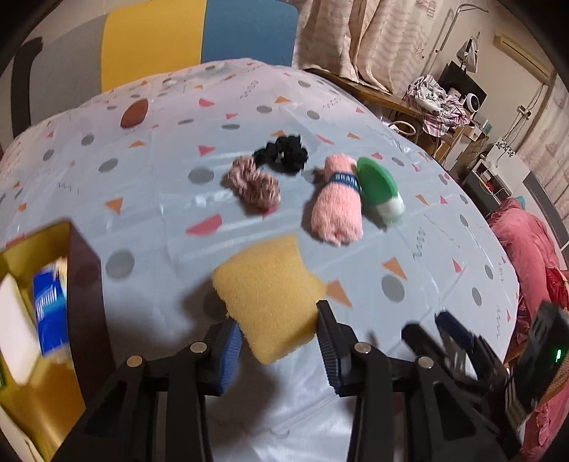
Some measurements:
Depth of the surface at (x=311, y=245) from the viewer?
Approximately 21.5 centimetres
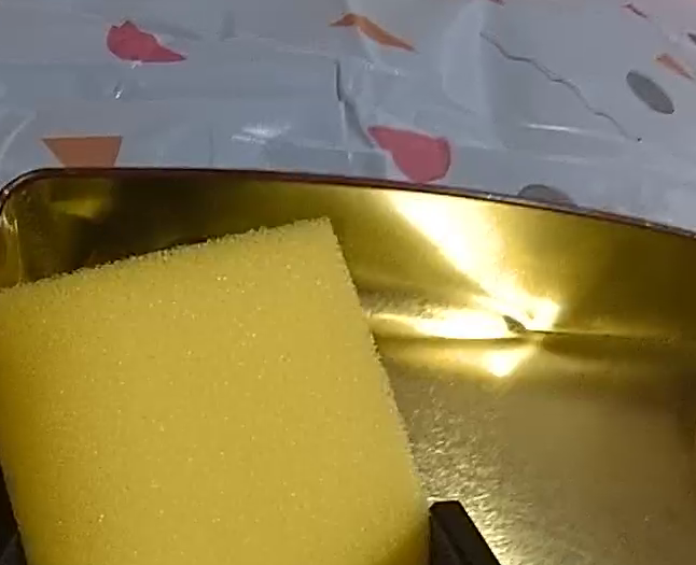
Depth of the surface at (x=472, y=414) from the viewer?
Approximately 18.0 centimetres
